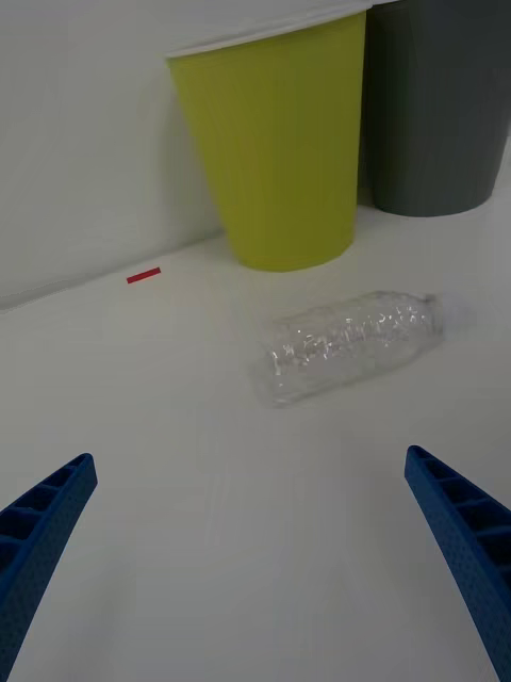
d(the light green bin seen at (277,145), the gray bin seen at (437,101)) - 193 mm
d(the spot at pixel (448,361), the spot at pixel (164,586)) - 257 mm
d(the spot at pixel (45,331), the spot at pixel (393,12)) - 497 mm
d(the spot at pixel (368,463), the spot at pixel (293,553)) - 77 mm
closer: the light green bin seen at (277,145) or the spot at pixel (45,331) - the light green bin seen at (277,145)
the gray bin seen at (437,101) distance from viewpoint - 441 mm
camera range to the spot at pixel (278,314) - 424 mm
range offset the spot at pixel (448,361) behind the spot at pixel (164,586) - 89 mm
